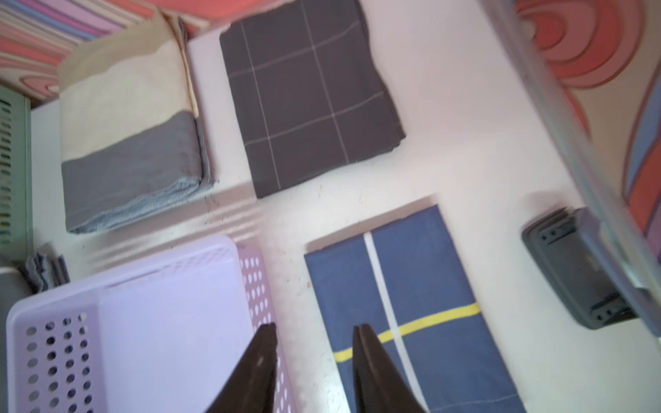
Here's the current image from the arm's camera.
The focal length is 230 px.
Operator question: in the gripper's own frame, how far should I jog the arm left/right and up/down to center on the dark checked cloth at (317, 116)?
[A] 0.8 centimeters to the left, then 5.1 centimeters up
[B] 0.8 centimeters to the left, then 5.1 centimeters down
A
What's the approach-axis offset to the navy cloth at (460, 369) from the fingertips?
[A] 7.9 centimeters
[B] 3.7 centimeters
A
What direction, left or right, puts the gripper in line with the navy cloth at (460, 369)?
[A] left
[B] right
B
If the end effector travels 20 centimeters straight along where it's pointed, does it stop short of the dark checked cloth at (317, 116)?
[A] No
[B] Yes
B
